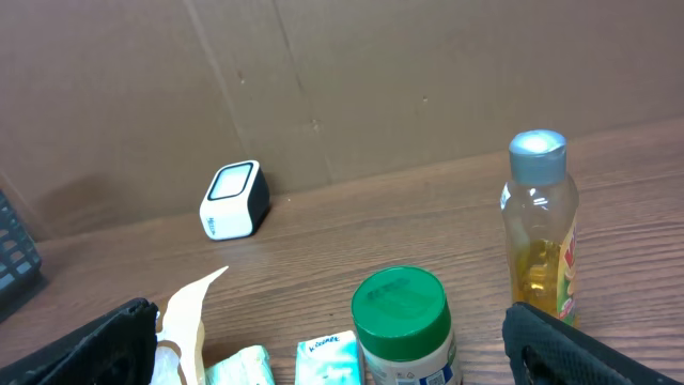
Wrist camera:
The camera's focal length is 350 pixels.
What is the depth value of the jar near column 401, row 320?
22.0 centimetres
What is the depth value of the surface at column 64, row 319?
49.3 centimetres
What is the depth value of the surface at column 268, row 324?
36.9 centimetres
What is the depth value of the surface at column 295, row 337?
34.2 centimetres
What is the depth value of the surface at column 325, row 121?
60.8 centimetres
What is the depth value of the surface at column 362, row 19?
52.6 centimetres
